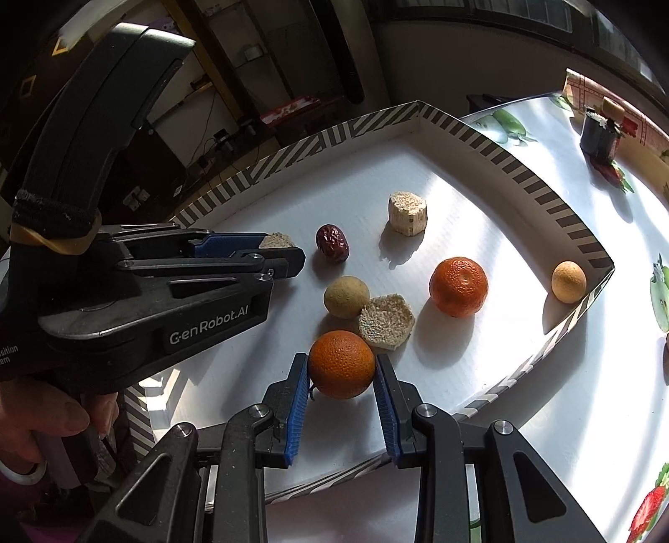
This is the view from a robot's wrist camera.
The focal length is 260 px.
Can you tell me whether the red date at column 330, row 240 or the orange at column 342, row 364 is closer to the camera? The orange
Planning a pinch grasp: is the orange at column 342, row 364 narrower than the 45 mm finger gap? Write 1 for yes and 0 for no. 1
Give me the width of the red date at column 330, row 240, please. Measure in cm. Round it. 2 cm
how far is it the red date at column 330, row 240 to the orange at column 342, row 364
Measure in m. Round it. 0.09 m
